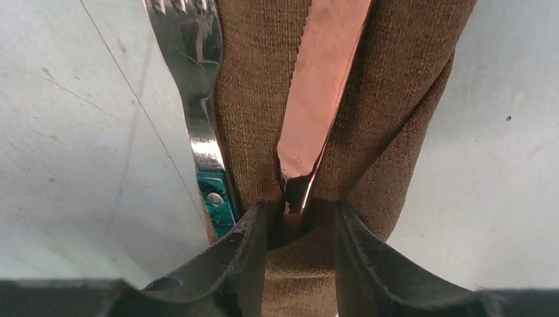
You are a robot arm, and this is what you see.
In this image, the depth of the spot at (464, 287) is roughly 19 cm.
The 3D distance between the spot at (343, 44) and the spot at (450, 39) comes to 3 cm.
The spot at (144, 146) sits 17 cm from the camera.
In this image, the depth of the spot at (249, 9) is roughly 11 cm.
Of the spot at (329, 148) and the spot at (450, 39), nearest the camera position is the spot at (450, 39).
